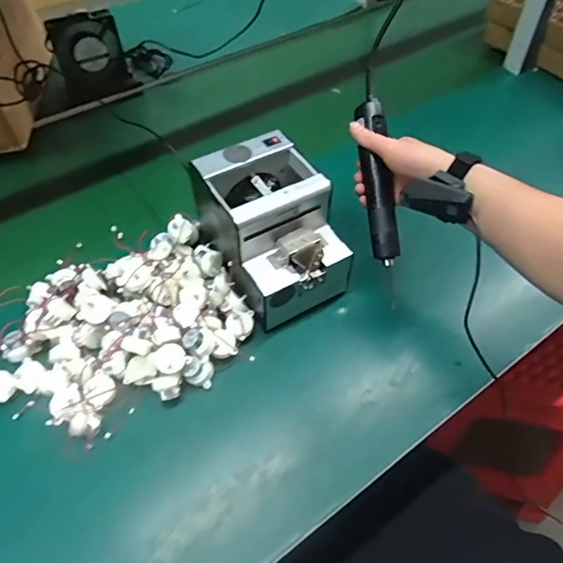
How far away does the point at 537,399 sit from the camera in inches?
31.02

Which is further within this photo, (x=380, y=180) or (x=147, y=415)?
(x=380, y=180)

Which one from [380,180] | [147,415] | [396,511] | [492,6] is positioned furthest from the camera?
[492,6]

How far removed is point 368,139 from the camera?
55.9 centimetres

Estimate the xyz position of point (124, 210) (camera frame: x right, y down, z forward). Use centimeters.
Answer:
(-24.8, -11.3, 73.8)

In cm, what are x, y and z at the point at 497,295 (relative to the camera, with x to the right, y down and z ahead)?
(29.8, 2.0, 64.2)

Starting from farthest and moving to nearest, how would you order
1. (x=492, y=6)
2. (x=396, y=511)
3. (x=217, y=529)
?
1. (x=492, y=6)
2. (x=396, y=511)
3. (x=217, y=529)

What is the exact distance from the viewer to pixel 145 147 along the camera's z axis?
0.794 m

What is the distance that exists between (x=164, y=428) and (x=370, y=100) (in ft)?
1.513

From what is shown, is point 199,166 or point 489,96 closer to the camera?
point 199,166

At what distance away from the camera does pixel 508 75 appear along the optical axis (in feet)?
3.166

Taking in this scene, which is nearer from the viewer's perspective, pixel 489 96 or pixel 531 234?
pixel 531 234

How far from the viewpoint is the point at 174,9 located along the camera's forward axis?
45.90 inches

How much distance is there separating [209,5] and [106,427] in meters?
1.087

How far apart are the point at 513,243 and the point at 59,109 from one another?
33.85 inches

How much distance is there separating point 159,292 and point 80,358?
11.4 centimetres

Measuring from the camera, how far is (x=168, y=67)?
3.180 ft

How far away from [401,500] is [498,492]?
487 millimetres

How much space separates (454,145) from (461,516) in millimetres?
913

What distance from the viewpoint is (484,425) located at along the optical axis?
850mm

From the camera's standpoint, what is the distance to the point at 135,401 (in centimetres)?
51.8

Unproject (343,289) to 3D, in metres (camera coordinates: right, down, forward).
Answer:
(0.081, 0.010, 0.606)

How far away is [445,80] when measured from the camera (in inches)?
40.59
